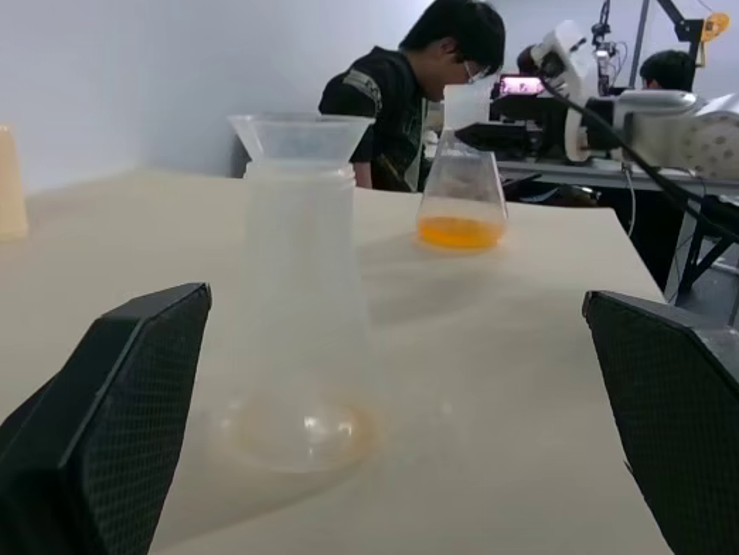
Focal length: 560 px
Which is farther out, the point at (728, 128) or the point at (142, 392)? The point at (728, 128).
Looking at this photo, what's the depth of the point at (177, 418) (m)? Roughly is fine. Approx. 0.08 metres.
In this picture, how far from the camera is the point at (419, 232) (m)? Roughly is fine. Approx. 0.56 metres.
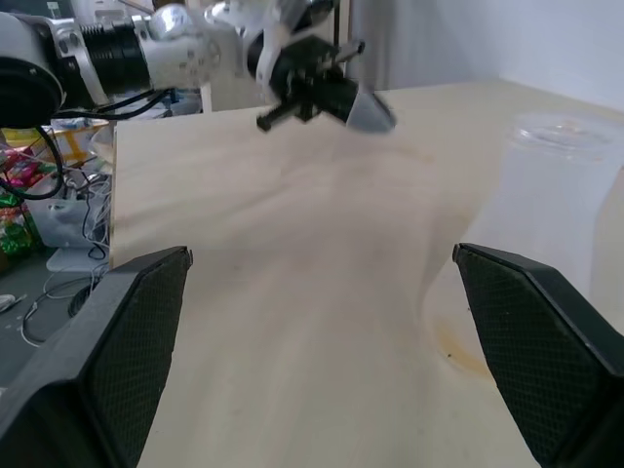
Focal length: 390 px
Which is farther out, the point at (285, 340) or the point at (525, 337)? The point at (285, 340).
Looking at this photo, what's the depth of the point at (501, 335) (m)? Roughly is fine. Approx. 0.08 metres.
In this picture, how far from the camera is the point at (358, 205) (m)? Roughly is fine. Approx. 0.38 metres.
